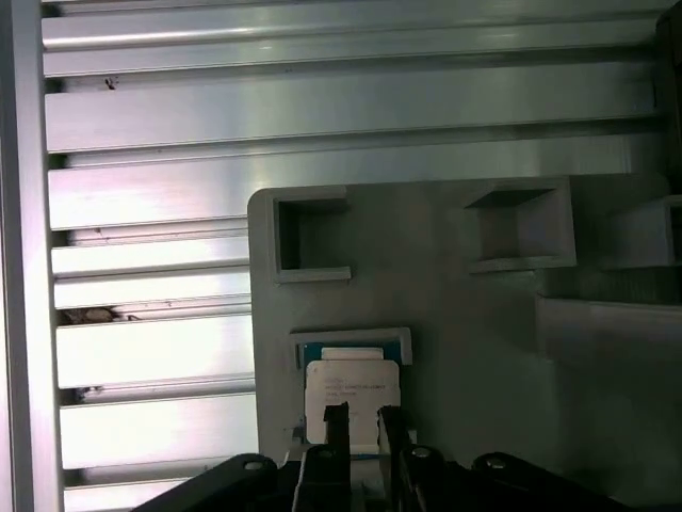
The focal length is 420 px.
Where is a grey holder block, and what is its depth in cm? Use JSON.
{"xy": [524, 216], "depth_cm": 20.4}
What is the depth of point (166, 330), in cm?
21.1
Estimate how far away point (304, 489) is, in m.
0.092
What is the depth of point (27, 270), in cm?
21.1
